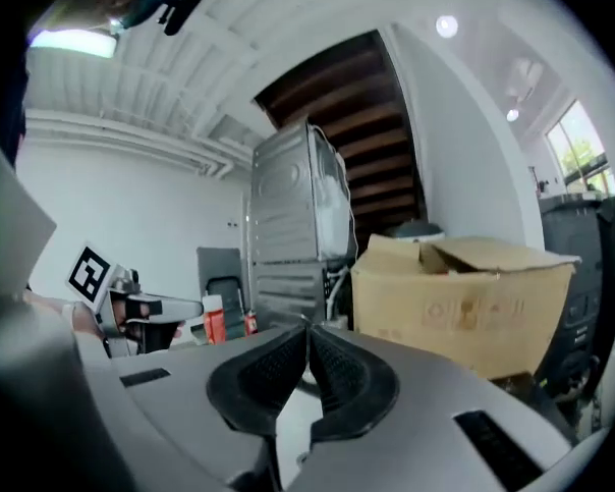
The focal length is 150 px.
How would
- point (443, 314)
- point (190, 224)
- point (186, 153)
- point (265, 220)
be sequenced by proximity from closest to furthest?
point (443, 314) < point (265, 220) < point (186, 153) < point (190, 224)

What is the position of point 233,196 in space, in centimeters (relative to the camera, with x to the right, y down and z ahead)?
(-121.6, -81.8, 234.5)

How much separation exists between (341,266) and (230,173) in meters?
2.486

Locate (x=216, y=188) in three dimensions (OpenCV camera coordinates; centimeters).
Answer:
(-140.6, -87.5, 211.3)

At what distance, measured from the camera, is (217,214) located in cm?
211.3

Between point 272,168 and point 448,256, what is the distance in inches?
41.74

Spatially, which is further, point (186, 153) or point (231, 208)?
point (231, 208)

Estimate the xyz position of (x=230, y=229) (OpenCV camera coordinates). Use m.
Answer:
(-1.200, -0.254, 2.269)

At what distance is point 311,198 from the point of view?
2.404ft

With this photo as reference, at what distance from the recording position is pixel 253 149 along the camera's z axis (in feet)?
5.779

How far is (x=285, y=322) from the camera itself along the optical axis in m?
0.789

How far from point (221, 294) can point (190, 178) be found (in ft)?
5.528

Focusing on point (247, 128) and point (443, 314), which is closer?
point (443, 314)

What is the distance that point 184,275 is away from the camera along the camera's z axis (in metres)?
1.649

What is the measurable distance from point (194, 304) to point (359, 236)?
2369 millimetres

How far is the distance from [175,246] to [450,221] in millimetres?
2900

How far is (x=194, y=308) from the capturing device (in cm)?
18.6

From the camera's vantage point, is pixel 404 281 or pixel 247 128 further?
pixel 247 128

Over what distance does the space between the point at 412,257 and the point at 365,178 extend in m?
1.397

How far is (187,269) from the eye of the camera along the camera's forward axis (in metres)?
1.694

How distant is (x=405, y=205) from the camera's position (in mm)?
1763

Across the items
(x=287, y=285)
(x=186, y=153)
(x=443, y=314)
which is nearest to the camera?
(x=443, y=314)

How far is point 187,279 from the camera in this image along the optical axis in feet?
5.478
